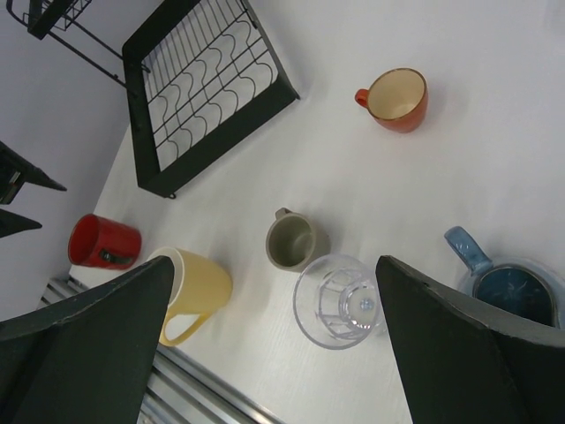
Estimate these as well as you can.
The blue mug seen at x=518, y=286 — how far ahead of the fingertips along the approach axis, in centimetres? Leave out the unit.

4.1

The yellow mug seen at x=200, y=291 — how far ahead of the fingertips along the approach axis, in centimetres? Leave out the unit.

12.1

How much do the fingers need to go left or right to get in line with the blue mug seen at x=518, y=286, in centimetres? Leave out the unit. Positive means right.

17.9

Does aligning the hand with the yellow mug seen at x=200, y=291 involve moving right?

No

